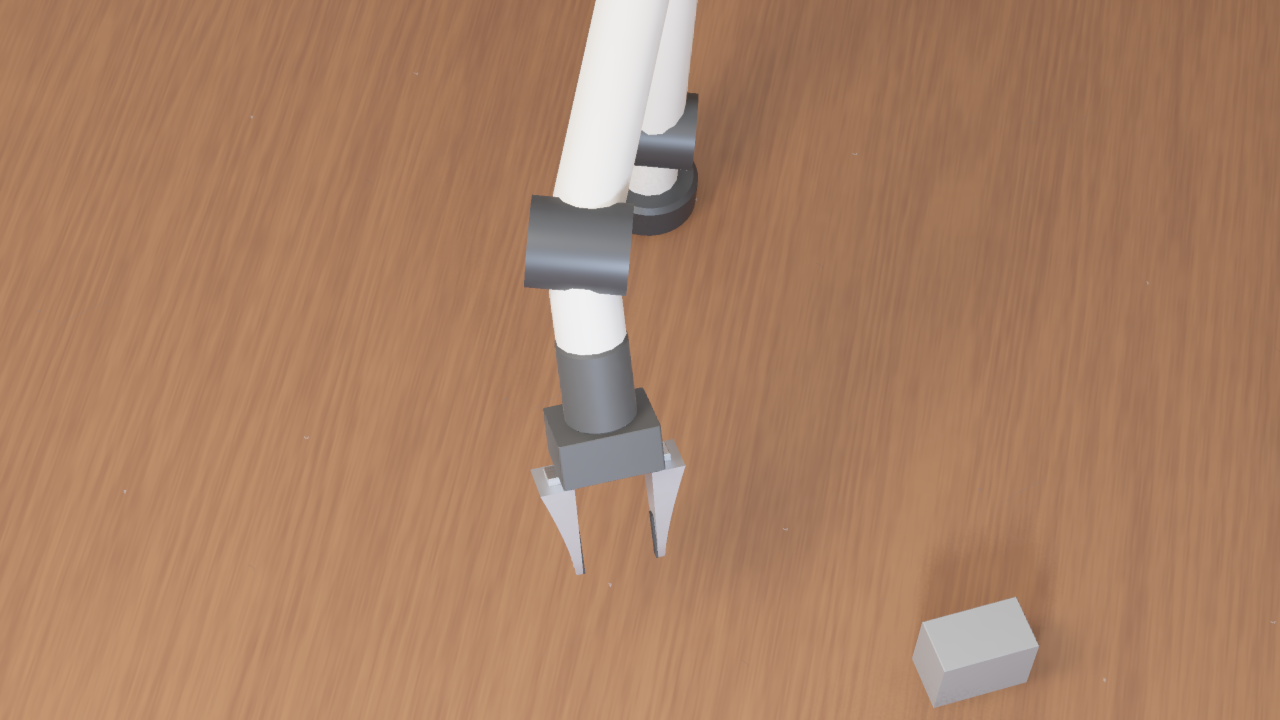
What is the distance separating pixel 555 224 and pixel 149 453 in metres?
0.484

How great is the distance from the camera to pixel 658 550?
6.828 ft

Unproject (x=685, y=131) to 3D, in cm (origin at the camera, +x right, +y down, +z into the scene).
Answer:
(3.5, -17.8, 231.4)

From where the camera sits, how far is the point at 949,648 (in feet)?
6.999

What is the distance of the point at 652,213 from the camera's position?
2.370m

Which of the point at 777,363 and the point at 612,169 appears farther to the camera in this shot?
the point at 777,363

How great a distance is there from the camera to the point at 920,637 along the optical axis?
215.8 cm

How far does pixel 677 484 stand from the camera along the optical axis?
2044 millimetres

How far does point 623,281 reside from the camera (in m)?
1.929

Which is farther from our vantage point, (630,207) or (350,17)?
(350,17)

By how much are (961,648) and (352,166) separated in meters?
0.656

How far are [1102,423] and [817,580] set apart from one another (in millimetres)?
273

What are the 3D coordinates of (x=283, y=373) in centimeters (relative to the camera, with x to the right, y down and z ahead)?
(-27.6, 1.0, 230.0)

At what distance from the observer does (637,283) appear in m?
2.370

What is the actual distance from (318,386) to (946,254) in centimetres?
51.9

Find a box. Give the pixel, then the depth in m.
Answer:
[975,652], 2.133 m

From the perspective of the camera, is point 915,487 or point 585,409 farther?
point 915,487

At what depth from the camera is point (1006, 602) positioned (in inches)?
84.96
